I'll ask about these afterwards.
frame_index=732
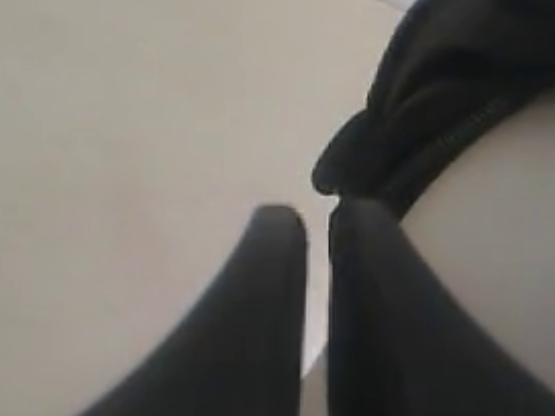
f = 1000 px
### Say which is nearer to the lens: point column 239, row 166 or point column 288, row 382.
point column 288, row 382

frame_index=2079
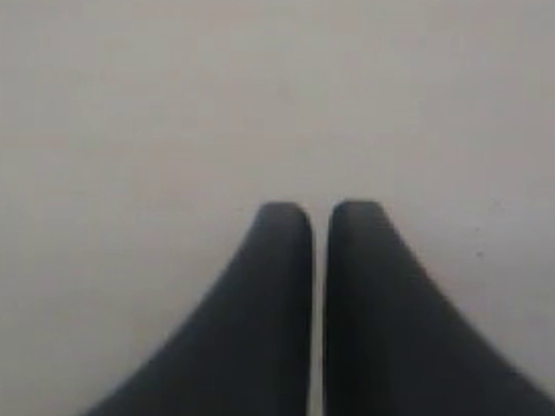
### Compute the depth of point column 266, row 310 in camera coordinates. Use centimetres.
9.1

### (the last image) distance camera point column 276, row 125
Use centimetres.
45.3

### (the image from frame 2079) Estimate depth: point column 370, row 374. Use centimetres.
8.2

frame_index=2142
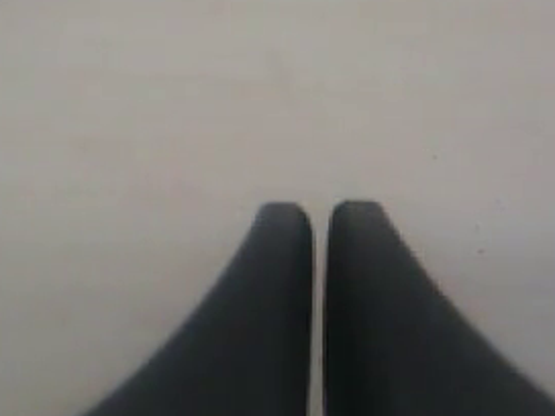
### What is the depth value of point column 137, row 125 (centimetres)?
44.4

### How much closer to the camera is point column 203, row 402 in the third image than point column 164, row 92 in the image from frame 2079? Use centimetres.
39.0

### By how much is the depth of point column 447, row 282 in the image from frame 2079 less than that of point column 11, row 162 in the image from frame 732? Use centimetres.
8.4

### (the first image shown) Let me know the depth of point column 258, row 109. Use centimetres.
66.4

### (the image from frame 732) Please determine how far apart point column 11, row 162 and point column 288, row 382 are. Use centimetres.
41.0

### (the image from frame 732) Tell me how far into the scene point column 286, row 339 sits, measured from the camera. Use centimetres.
8.8

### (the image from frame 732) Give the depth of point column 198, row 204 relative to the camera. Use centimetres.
57.3

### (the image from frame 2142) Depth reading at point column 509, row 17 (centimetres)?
54.3

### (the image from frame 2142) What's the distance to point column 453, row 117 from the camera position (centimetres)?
46.6

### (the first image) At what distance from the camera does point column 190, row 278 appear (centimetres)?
54.3

